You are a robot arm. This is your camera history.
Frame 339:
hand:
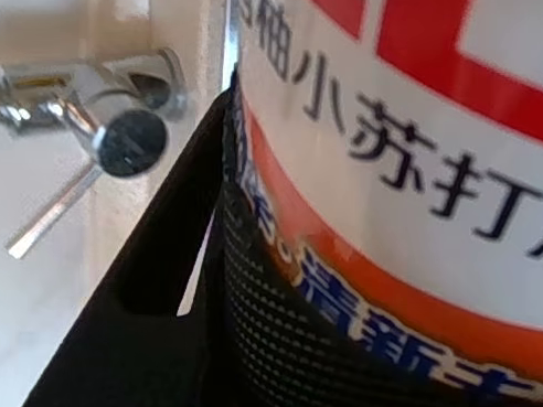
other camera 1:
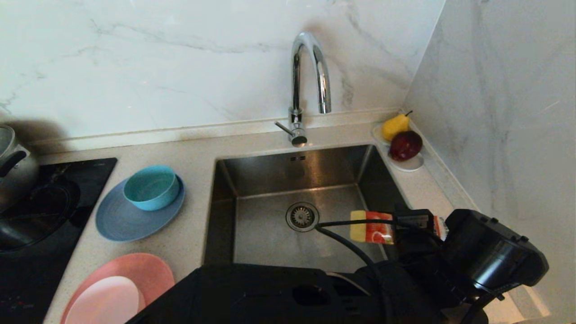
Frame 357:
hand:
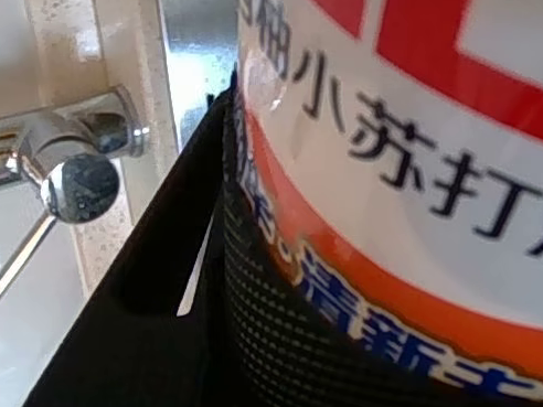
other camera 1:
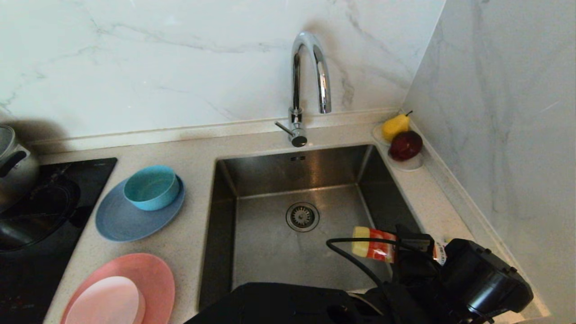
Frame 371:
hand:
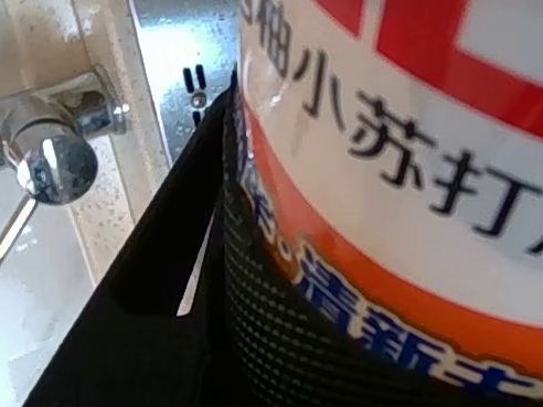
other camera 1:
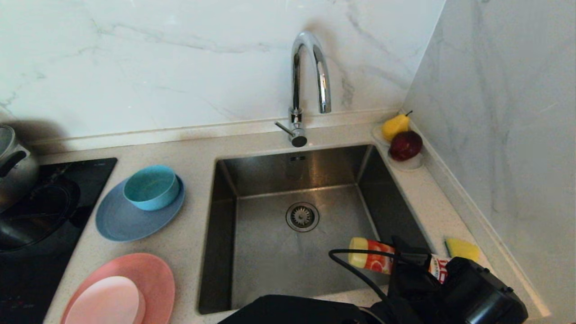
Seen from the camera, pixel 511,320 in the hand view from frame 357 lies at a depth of 60 mm.
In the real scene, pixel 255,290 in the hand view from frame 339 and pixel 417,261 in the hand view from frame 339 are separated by 23 mm, point to point.
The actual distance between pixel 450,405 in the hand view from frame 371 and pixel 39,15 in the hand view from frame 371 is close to 503 mm.
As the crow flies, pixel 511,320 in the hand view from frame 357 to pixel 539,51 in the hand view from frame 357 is 25 mm.
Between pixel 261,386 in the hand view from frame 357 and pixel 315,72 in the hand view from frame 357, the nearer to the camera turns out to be pixel 315,72 in the hand view from frame 357.
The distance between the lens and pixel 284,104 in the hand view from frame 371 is 62 mm.
